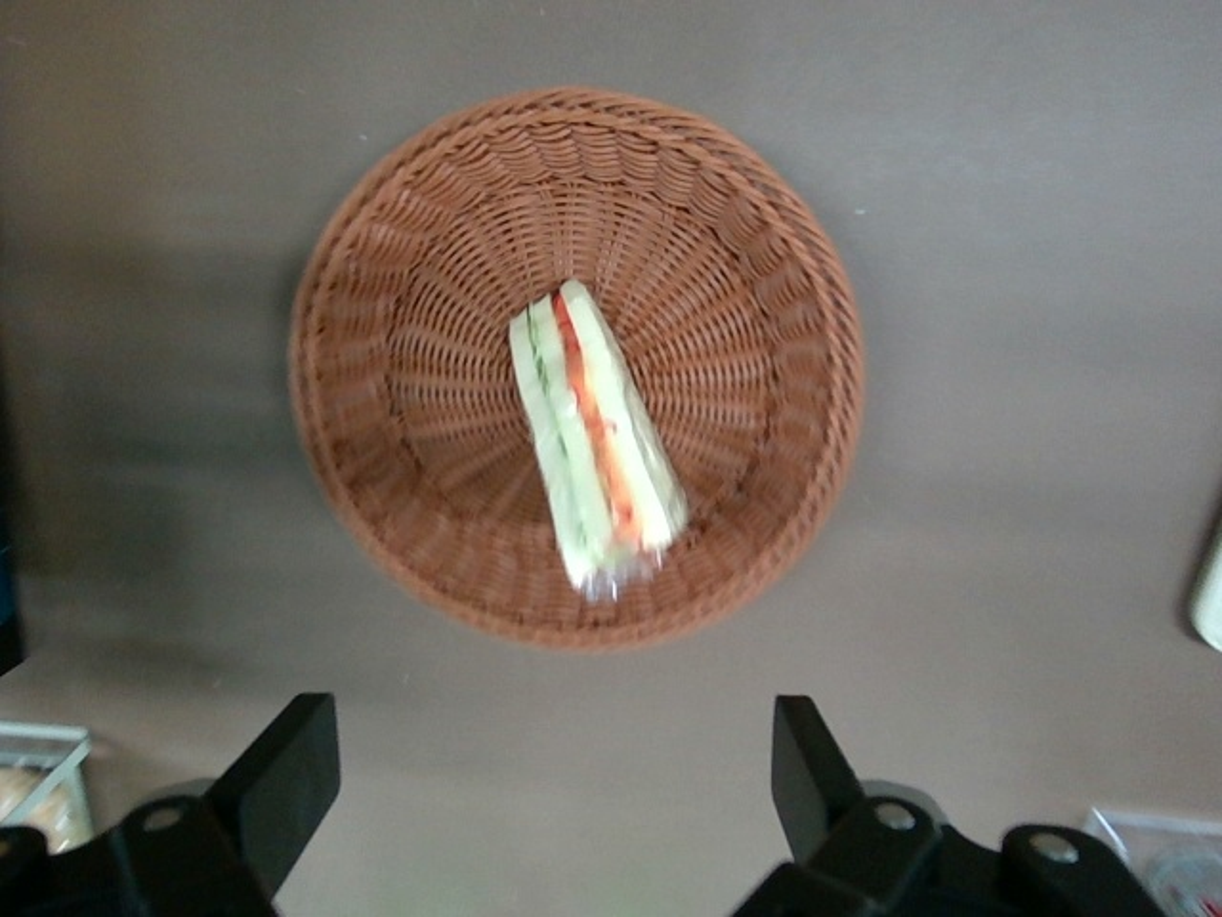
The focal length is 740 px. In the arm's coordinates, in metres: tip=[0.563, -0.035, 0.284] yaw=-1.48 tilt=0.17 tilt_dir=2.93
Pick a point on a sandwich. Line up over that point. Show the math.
Sandwich: at (592, 434)
Spot straight below the gripper: (607, 451)
Gap right in the picture: about -0.007 m
Gap up in the picture: about 0.006 m
Picture right, in the arm's axes = (cos(yaw), sin(yaw)) = (cos(-1.48), sin(-1.48)) = (0.091, -0.996)
Picture up, in the arm's axes = (-sin(yaw), cos(yaw)) = (0.996, 0.091)
Move = gap right * picture right + gap up * picture up = -0.007 * (0.091, -0.996) + 0.006 * (0.996, 0.091) = (0.005, 0.008) m
New position = tip + move = (0.563, -0.035) + (0.005, 0.008) = (0.568, -0.027) m
Length of the move = sqrt(0.005^2 + 0.008^2) = 0.009 m
Lined up to begin with (within 0.02 m)? 0.009 < 0.02, so yes
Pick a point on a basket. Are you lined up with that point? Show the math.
Basket: at (411, 249)
Spot straight below the gripper: (607, 451)
Gap right in the picture: about -0.108 m
Gap up in the picture: about 0.087 m
Picture right, in the arm's axes = (cos(yaw), sin(yaw)) = (cos(-1.48), sin(-1.48)) = (0.091, -0.996)
Picture up, in the arm's axes = (-sin(yaw), cos(yaw)) = (0.996, 0.091)
Move = gap right * picture right + gap up * picture up = -0.108 * (0.091, -0.996) + 0.087 * (0.996, 0.091) = (0.077, 0.115) m
New position = tip + move = (0.563, -0.035) + (0.077, 0.115) = (0.640, 0.080) m
Length of the move = sqrt(0.077^2 + 0.115^2) = 0.138 m
Lined up (within 0.02 m)? 0.138 >= 0.02, so no
